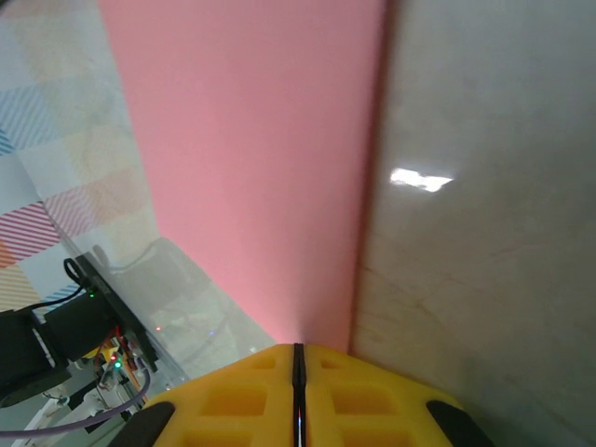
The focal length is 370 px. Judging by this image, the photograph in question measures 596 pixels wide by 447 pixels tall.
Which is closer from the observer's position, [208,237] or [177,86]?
[177,86]

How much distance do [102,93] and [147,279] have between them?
0.422 feet

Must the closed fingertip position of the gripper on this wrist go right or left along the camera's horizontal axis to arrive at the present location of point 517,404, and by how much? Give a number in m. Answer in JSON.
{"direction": "right", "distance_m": 0.033}

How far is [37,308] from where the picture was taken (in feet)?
1.36

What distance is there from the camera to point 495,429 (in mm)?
62

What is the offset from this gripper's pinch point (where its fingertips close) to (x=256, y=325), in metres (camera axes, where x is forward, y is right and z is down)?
(0.031, -0.014, -0.001)

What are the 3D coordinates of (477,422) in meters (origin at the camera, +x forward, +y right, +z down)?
(0.064, 0.033, 0.035)

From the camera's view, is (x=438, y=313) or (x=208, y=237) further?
(x=208, y=237)

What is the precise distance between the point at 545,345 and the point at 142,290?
25.8cm

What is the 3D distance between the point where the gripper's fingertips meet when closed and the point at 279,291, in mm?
19

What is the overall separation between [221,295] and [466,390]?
0.304ft

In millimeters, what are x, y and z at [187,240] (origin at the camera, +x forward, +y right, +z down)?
(136, -39, 6)

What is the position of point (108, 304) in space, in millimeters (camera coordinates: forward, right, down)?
(401, -204, 87)

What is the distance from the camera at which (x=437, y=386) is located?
68 mm

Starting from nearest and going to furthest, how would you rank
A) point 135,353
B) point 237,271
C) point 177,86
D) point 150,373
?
point 177,86 < point 237,271 < point 135,353 < point 150,373

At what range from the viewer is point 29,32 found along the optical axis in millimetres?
168

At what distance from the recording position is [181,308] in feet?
0.64

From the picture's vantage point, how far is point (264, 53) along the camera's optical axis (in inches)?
2.42

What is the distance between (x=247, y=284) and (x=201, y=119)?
0.167 ft

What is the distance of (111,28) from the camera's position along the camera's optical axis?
0.334ft

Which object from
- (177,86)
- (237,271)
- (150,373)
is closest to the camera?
(177,86)

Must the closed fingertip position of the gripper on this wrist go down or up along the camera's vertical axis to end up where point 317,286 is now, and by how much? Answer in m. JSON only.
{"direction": "up", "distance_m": 0.021}

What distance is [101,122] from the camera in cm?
14.9

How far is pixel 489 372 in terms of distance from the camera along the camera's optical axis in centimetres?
5.7

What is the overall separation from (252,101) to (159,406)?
0.06 metres

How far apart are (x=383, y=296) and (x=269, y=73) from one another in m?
0.04

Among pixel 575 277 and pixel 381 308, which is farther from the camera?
pixel 381 308
